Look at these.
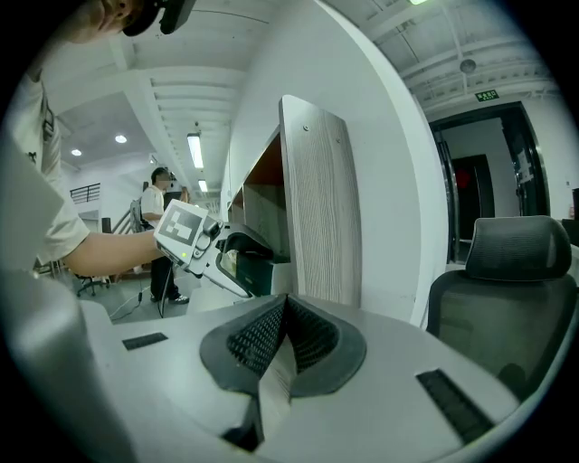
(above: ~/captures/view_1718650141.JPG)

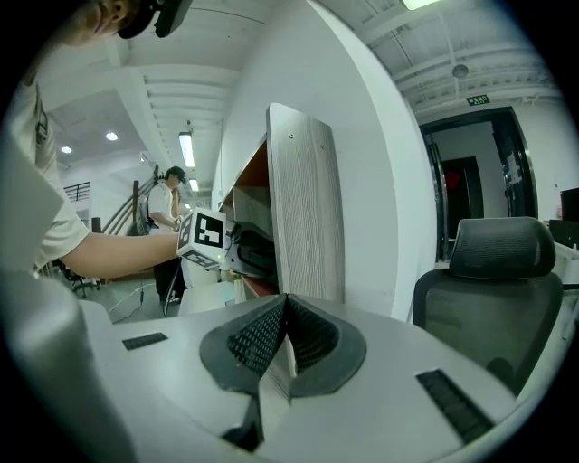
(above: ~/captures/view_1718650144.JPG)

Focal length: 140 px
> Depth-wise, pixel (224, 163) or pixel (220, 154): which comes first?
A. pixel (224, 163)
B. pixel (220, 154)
A.
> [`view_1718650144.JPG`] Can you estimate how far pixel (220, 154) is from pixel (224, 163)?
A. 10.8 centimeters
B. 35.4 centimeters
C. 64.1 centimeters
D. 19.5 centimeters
C.
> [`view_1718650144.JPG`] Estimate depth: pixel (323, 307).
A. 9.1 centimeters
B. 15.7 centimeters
A.
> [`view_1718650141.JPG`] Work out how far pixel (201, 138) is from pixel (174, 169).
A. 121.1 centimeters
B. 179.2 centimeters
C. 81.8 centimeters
A.
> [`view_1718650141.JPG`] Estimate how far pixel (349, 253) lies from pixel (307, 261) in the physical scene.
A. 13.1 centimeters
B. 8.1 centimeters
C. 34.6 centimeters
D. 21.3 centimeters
B.
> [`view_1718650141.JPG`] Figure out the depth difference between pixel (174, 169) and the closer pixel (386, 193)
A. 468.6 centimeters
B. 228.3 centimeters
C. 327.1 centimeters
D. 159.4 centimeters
B.
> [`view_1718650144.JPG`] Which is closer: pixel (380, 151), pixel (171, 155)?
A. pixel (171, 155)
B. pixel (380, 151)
B.
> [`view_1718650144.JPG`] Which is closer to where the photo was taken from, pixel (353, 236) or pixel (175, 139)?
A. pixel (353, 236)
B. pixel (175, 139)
A.
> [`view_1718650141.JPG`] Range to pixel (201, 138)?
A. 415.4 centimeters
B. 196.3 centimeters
B.
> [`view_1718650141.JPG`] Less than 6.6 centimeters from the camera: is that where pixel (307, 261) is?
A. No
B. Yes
A.
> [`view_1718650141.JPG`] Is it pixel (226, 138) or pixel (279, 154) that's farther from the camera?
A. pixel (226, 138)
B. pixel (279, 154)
A.
